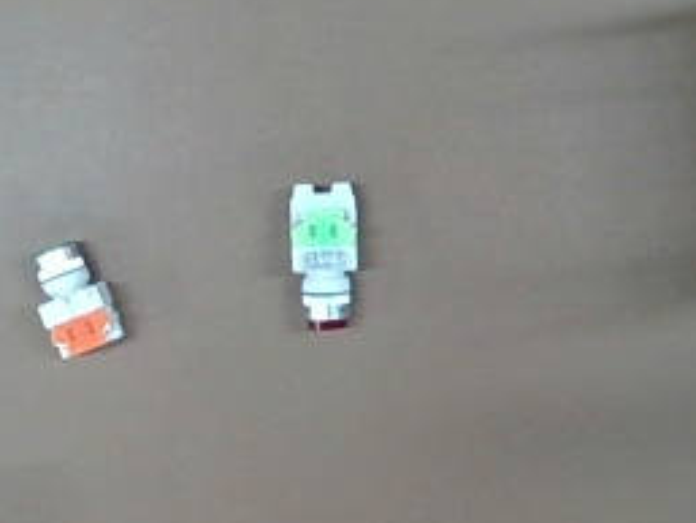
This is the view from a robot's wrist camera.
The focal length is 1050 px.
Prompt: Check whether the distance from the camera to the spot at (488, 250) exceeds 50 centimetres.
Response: yes

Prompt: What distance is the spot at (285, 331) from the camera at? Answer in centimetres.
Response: 63.0 centimetres

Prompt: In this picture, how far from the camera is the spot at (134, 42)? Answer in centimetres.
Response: 61.7 centimetres

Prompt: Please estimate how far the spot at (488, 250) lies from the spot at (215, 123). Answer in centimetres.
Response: 17.8 centimetres

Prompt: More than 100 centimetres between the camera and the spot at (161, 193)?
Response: no

